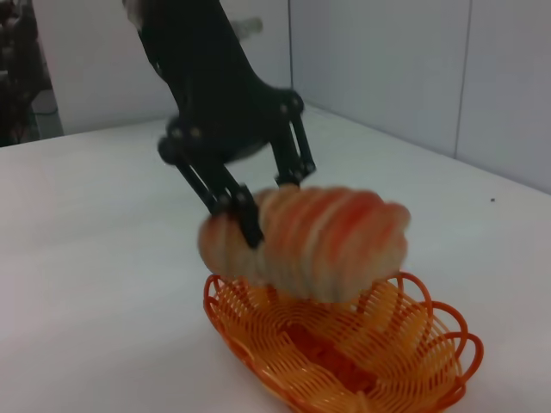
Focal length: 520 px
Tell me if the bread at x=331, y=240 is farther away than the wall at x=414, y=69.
No.
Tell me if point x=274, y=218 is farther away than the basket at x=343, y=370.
No.
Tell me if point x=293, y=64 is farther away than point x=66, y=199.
Yes.
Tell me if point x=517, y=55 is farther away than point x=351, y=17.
No.
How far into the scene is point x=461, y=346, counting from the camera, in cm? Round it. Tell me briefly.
Somewhere near 28 centimetres.
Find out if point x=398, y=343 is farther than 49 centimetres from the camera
No.
